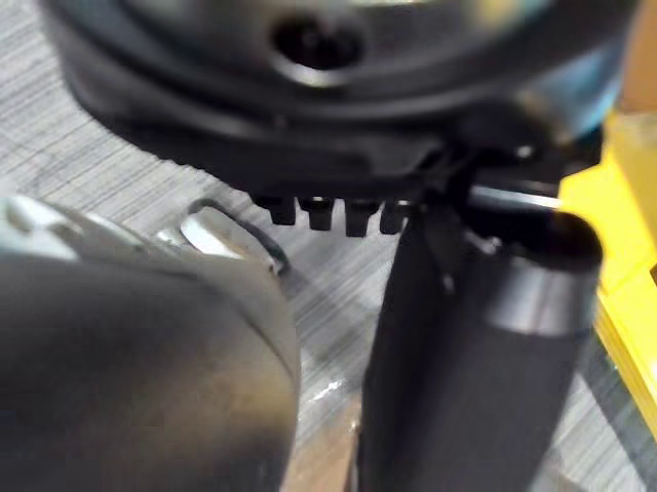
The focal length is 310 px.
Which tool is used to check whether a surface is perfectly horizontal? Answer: A spirit level
Which object lies further away from the lens, the spot at pixel (170,158) or the spot at pixel (640,251)? Answer: the spot at pixel (640,251)
I need the actual distance from the spot at pixel (426,322) to the spot at pixel (170,158), not the on-screen one. No need to be exact. Write numbers in words. Answer: six centimetres
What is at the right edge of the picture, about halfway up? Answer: A bright yellow object
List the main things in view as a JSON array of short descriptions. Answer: ["dark rounded part with short teeth", "large smooth grey rounded object", "black cylindrical part with a shiny band", "bright yellow object", "grey streaked surface"]
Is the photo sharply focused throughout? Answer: No, much of it is soft and blurry, especially the dark parts close to the camera.
What is the distance between the camera and the point at (622,267)? No need to be exact. Write numbers in words. Answer: fifty-four centimetres
